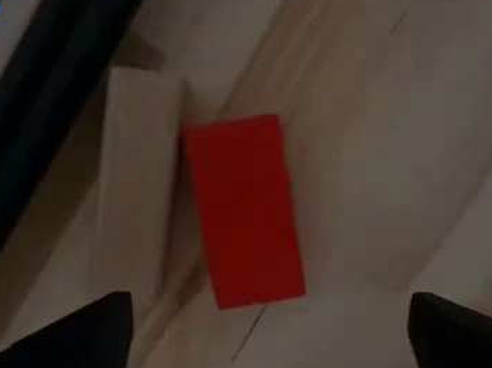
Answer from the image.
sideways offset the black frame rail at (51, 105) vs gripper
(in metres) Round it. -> 0.07 metres to the left
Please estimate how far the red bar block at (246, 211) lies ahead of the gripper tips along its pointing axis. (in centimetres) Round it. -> about 4 centimetres
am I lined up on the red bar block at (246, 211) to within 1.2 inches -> yes
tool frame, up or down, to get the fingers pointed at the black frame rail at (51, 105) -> up
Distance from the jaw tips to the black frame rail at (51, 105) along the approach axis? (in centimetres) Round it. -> about 5 centimetres
